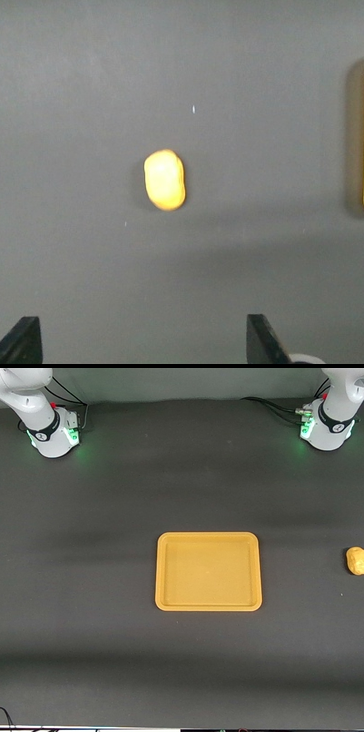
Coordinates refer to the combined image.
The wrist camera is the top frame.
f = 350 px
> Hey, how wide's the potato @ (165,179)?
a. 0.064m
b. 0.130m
a
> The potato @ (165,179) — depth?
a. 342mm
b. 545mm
b
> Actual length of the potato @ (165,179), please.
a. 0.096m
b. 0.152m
a
